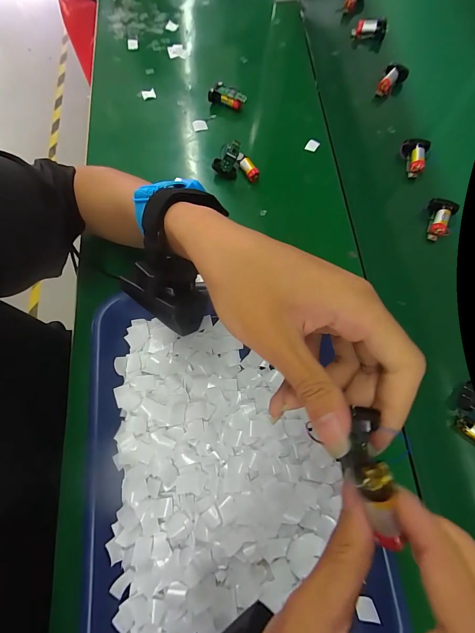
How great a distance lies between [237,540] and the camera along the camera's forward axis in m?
0.261

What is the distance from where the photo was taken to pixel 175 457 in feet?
0.938

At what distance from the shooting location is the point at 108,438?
0.287 meters

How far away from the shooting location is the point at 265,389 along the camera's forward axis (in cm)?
30.8

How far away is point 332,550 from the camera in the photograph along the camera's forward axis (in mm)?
133

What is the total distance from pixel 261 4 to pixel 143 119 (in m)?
0.307

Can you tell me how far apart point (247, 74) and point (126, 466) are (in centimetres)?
57.1

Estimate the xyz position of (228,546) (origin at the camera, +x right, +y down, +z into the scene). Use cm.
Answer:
(-0.7, 19.7, 25.9)

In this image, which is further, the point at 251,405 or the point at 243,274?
the point at 251,405

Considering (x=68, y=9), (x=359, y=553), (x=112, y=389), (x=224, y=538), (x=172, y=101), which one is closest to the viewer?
(x=359, y=553)

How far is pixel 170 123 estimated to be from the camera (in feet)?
1.422

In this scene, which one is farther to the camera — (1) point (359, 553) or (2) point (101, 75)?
(2) point (101, 75)

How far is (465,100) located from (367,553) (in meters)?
0.942

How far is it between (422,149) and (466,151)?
53.4 centimetres

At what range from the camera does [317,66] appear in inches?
19.48

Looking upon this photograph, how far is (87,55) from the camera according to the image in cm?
116.9

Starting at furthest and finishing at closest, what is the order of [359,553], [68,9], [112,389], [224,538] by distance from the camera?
[68,9] > [112,389] > [224,538] > [359,553]

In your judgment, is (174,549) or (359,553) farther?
(174,549)

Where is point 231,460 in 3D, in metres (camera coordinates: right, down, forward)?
(-0.006, 0.136, 0.285)

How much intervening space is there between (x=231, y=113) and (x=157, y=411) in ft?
1.391

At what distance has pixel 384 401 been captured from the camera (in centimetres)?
14.7

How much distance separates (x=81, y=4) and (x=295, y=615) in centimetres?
150.3

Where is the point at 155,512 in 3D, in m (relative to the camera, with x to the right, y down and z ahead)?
(-0.074, 0.177, 0.273)
